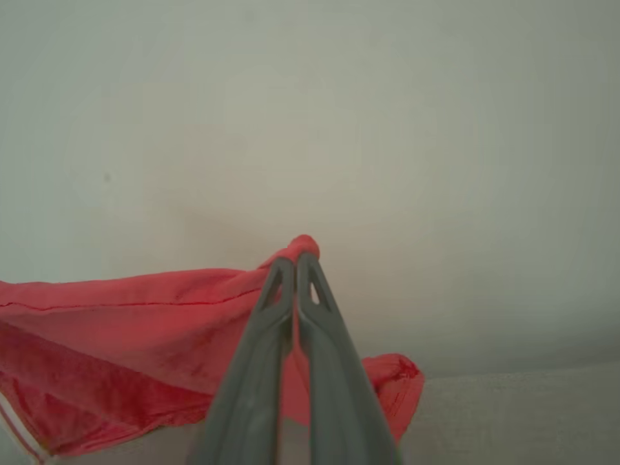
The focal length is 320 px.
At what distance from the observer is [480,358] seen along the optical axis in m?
0.363

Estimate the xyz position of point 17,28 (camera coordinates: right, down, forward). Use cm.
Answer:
(-33.6, -23.5, 36.2)

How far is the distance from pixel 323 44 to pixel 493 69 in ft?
0.459

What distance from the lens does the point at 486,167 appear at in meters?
0.286

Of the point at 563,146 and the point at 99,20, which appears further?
the point at 99,20

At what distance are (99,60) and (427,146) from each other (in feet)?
1.166

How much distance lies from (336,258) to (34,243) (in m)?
0.506

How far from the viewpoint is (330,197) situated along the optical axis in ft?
1.112

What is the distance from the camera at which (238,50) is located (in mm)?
307

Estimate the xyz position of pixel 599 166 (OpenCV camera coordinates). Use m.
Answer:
(0.239, -0.054, 0.260)

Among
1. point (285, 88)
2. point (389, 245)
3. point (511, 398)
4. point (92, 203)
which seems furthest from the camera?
point (92, 203)

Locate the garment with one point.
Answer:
(108, 323)

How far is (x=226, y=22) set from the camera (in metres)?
0.300

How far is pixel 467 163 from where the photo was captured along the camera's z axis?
0.947ft

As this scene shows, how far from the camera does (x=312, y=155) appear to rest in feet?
1.071

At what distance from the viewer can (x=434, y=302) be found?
35.2 cm

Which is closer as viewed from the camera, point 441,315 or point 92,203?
point 441,315

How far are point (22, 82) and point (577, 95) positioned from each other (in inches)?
23.03
